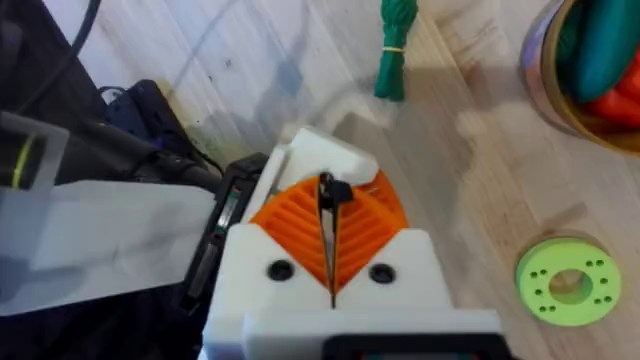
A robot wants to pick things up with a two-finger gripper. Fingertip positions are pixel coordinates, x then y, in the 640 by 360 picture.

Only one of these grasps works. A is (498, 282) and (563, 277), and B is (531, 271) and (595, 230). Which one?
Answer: A

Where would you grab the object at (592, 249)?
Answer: [[556, 226], [558, 279]]

